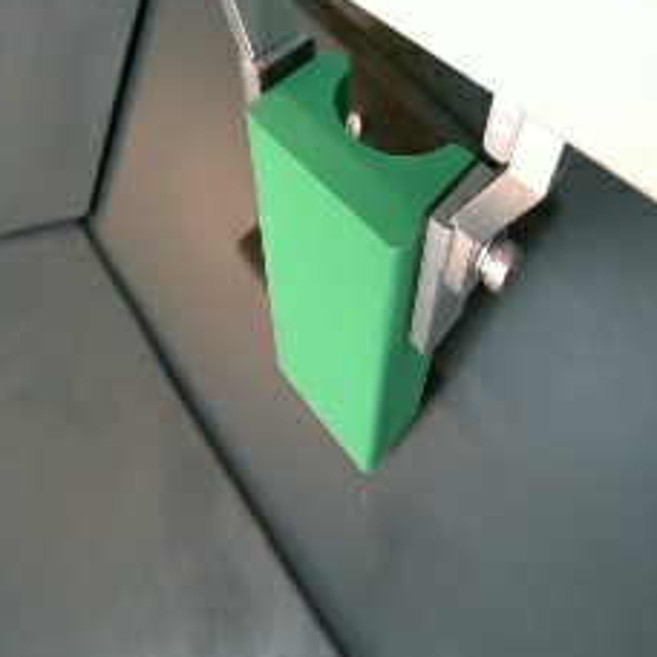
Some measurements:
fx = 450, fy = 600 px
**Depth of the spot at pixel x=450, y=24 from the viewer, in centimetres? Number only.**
7.8

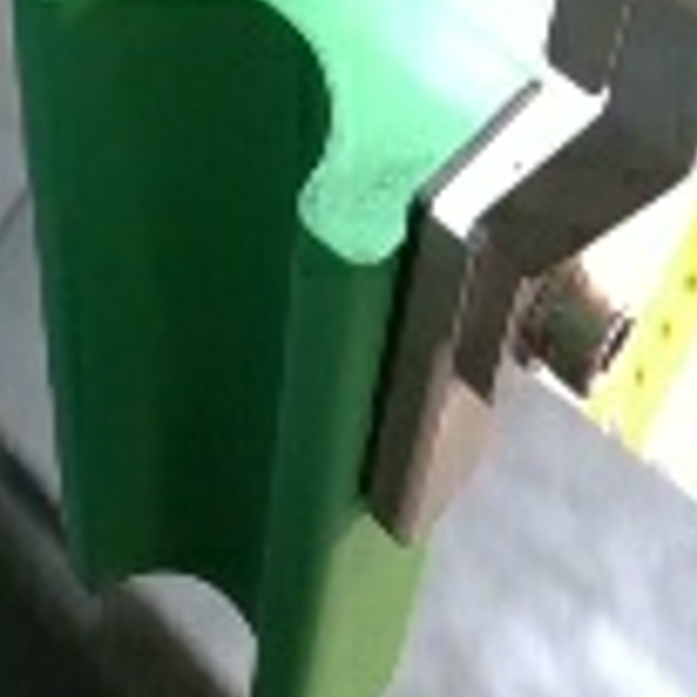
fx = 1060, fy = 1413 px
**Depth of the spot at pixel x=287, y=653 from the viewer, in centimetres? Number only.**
14.9

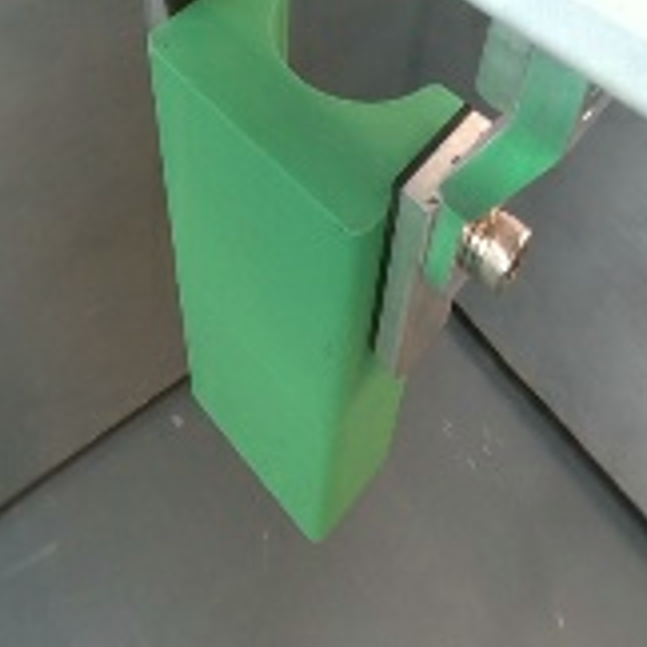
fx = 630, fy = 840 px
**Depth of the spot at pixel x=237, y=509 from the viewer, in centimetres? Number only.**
34.2

